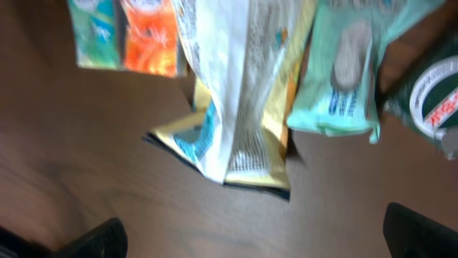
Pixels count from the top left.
### If the image were mirrored left-to-right, which side would the green packet at x=444, y=100 be on relative to the teal packet at x=359, y=24, left or right?
A. left
B. right
A

### Should a gripper that must stay clear of the teal packet at x=359, y=24 avoid moving left from the green packet at x=444, y=100, as seen by the camera?
A. yes
B. no
A

